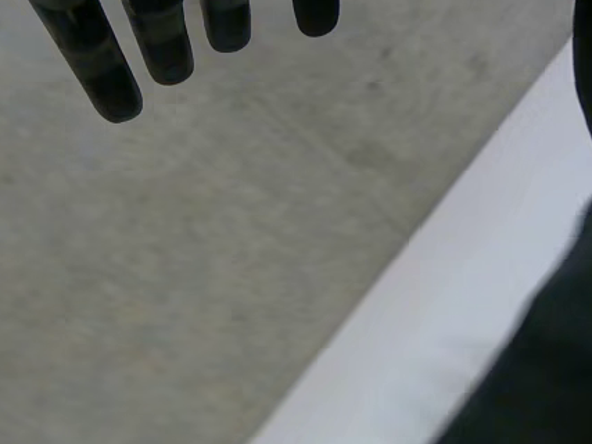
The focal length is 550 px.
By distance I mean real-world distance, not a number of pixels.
What is the distance between the spot at pixel (157, 140) and the spot at pixel (354, 315), measured point to point? Answer: approximately 29.3 cm
The spot at pixel (276, 411) and the spot at pixel (190, 21): distance? Answer: approximately 44.4 cm
What's the length of the vector from the spot at pixel (236, 425) to the spot at pixel (94, 433)? Answer: approximately 15.0 cm
Ranking the spot at pixel (94, 433) and the spot at pixel (373, 405) by distance from the camera, which comes out farther? Answer: the spot at pixel (94, 433)
What is the depth value of the spot at pixel (354, 315)? Answer: approximately 62.3 cm
How far does the spot at pixel (190, 21) lie from the point of view of this shot? Answer: approximately 61.1 cm
